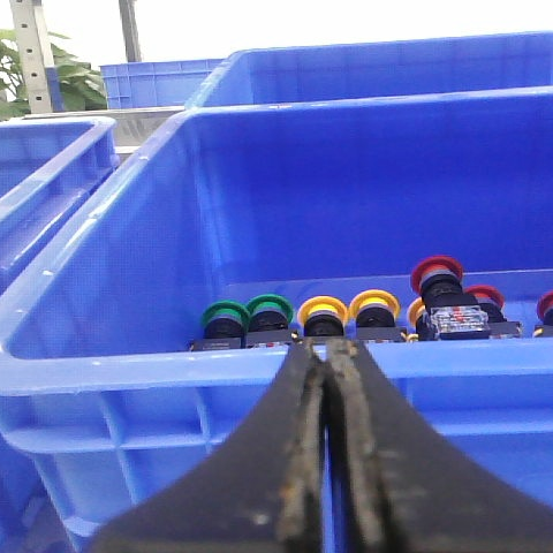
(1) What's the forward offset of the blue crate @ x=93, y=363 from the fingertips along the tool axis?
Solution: Approximately 5.4 centimeters
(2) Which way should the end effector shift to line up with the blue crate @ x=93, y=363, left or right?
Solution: Left
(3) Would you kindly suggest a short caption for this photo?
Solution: Colourful button-like parts lined up in a blue plastic crate.
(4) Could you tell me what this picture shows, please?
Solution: It shows a dark gripper in front of an open blue crate containing small black parts with coloured round tops, with more blue crates around it.
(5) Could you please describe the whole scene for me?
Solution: Several blue plastic crates stand close together, and the nearest one holds a row of black parts with green, yellow and red round tops. A dark gripper reaches in from the bottom of the view. Behind the crates there are some green leaves, upright posts and a bright, pale background.
